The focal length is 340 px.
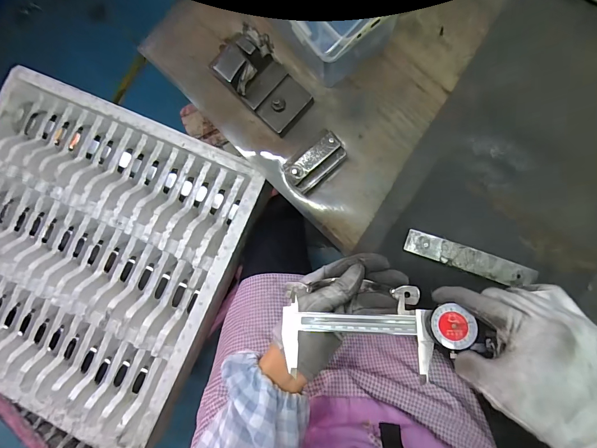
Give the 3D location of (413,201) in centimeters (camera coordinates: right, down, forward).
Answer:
(13.8, -2.7, 40.6)

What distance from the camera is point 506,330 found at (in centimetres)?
24.4

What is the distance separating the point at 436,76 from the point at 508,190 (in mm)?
162

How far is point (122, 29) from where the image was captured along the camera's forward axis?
156.8 centimetres

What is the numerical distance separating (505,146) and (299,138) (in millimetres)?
245

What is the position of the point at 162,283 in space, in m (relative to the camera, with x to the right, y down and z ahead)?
(-0.248, 0.108, 0.619)

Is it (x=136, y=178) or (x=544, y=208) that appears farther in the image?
(x=136, y=178)

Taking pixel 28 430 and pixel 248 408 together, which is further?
pixel 28 430

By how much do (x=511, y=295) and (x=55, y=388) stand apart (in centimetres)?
72.4

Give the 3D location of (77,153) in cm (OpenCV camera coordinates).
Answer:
(-43.5, -13.8, 66.7)

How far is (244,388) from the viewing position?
295 millimetres

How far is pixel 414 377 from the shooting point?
0.491 metres

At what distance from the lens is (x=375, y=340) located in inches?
21.69

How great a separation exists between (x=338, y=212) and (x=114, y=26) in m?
1.689

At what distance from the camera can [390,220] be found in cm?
41.0

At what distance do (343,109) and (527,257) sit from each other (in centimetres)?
27.2

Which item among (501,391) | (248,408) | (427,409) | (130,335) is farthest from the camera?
(130,335)

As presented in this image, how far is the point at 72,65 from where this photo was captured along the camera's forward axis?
1568 millimetres

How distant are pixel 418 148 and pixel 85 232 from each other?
2.001 ft

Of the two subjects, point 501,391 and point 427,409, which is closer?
point 501,391

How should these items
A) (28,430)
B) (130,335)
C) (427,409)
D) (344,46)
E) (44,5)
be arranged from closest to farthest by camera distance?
(344,46) < (427,409) < (130,335) < (28,430) < (44,5)

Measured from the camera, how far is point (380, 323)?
0.961ft

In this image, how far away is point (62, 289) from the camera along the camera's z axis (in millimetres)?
608
